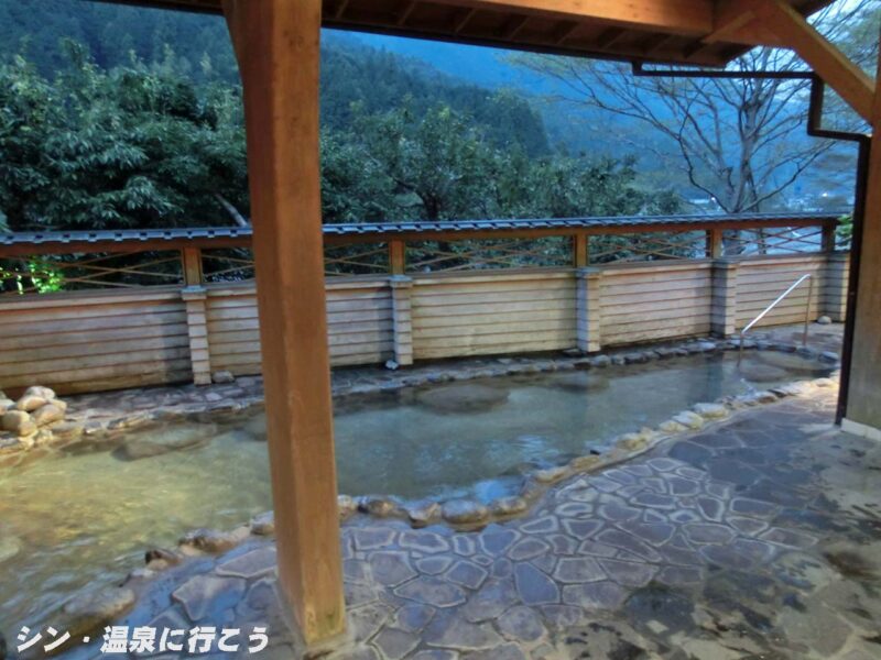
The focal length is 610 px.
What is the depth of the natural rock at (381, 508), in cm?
302.7
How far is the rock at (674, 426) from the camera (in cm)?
435.8
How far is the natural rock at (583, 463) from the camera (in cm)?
374.7
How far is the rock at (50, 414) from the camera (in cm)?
454.0
